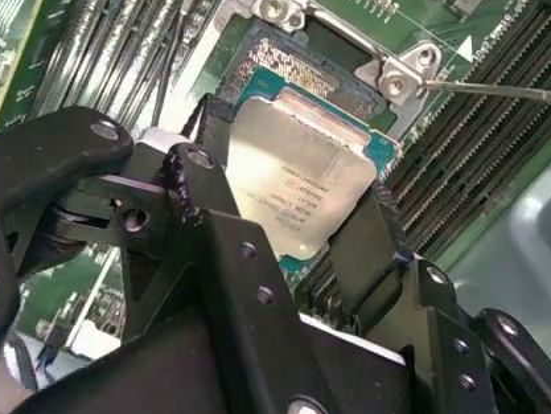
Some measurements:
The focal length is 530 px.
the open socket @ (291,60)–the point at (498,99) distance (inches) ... 2.8
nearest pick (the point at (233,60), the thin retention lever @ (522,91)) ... thin retention lever @ (522,91)
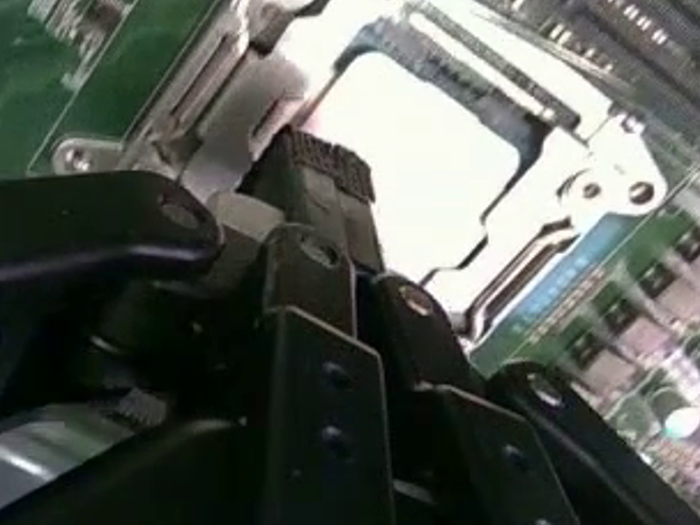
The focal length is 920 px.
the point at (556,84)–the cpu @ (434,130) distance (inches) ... 1.0
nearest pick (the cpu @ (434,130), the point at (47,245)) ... point at (47,245)
